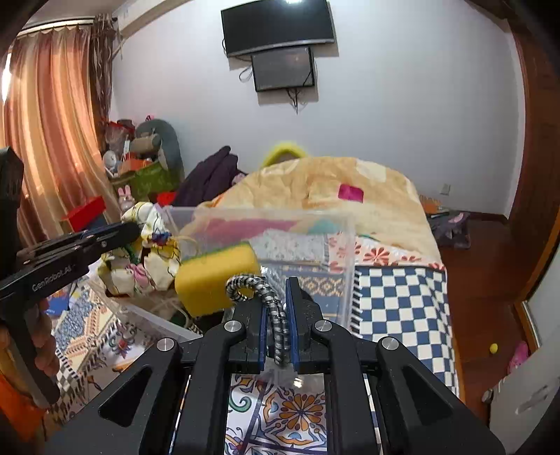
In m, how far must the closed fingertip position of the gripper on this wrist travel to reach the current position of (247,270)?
0.025

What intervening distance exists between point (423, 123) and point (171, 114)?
6.429 ft

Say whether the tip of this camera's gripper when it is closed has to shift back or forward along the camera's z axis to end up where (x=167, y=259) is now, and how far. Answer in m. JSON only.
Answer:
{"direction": "forward", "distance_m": 0.029}

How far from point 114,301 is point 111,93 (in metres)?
2.445

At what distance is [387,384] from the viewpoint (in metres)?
0.050

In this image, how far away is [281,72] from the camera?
1111 millimetres

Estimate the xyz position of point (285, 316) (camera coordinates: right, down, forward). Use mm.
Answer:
(5, 38, 92)

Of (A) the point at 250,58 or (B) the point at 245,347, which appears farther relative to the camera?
(A) the point at 250,58

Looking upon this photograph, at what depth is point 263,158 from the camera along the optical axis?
5.126 feet

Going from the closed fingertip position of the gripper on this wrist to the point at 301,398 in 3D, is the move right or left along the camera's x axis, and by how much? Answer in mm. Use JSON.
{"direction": "right", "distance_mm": 22}

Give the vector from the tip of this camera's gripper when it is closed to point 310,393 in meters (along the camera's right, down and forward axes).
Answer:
(0.029, 0.093, 0.008)

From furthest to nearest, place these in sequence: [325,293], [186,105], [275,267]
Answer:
[186,105]
[275,267]
[325,293]

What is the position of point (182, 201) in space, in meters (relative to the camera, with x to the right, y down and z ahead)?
(-0.386, -0.129, 0.853)

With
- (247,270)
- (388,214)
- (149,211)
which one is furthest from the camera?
(388,214)

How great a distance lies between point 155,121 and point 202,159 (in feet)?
1.856

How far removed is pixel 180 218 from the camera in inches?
11.37

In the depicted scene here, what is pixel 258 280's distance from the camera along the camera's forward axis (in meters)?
0.105

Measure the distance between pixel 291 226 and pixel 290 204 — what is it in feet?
1.506

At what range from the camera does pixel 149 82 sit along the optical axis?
1.325m

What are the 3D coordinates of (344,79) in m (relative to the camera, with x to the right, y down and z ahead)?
(0.463, -1.003, 1.103)

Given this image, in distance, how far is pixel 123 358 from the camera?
0.170 metres

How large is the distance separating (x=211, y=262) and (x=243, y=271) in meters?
0.024

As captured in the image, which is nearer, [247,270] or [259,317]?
[259,317]

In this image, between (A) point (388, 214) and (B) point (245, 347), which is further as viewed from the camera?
(A) point (388, 214)

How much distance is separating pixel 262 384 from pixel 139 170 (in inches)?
64.27

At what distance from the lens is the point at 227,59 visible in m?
1.166

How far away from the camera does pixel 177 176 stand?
1.716 meters
